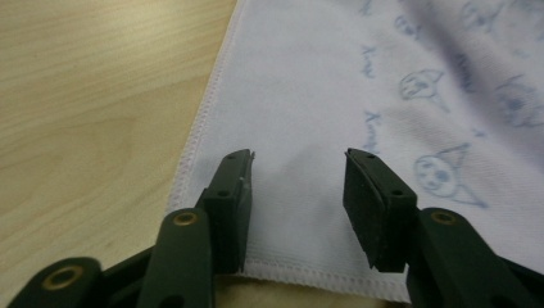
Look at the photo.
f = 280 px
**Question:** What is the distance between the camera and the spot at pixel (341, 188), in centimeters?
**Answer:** 10.8 cm

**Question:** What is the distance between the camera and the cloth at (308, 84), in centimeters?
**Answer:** 14.8 cm

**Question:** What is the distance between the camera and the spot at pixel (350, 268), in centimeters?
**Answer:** 9.1 cm

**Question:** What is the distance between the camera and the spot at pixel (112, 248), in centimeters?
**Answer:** 10.0 cm

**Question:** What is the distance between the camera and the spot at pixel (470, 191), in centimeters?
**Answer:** 12.3 cm

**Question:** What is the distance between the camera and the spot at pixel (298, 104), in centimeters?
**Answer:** 13.5 cm

